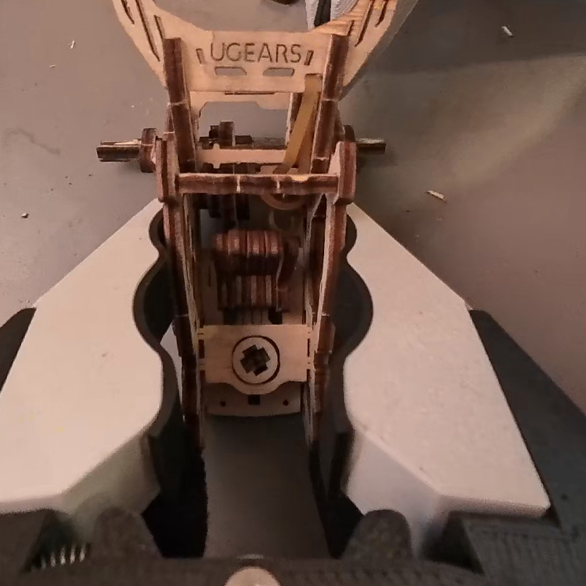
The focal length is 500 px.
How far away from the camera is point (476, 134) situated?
173 millimetres

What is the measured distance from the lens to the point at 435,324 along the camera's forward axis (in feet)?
0.300

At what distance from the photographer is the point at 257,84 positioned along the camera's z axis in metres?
0.101

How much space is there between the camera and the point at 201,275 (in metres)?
0.138

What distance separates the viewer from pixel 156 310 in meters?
0.100

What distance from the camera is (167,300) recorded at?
0.106 m

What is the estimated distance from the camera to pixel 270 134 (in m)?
0.166

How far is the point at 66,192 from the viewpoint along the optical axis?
15.7cm

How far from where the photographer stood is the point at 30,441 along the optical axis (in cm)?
6.8
